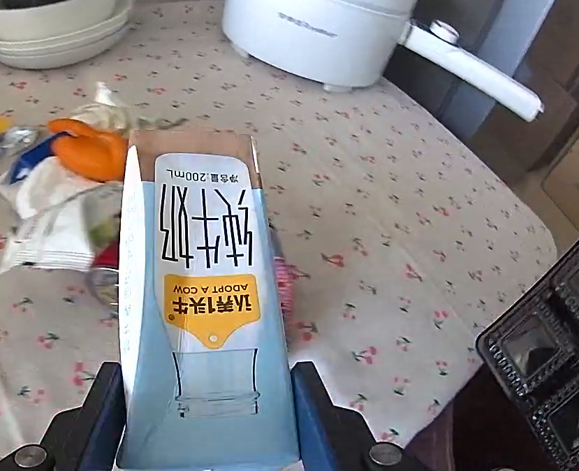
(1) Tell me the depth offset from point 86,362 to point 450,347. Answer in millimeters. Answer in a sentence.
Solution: With point 86,362 set to zero depth, point 450,347 sits at 76 millimeters.
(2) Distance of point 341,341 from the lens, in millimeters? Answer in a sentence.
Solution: Point 341,341 lies at roughly 269 millimeters from the camera.
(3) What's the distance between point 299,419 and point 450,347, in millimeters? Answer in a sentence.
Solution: The distance of point 299,419 from point 450,347 is about 230 millimeters.
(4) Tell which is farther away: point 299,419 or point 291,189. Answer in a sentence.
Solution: When point 299,419 and point 291,189 are compared by camera distance, the farther is point 291,189.
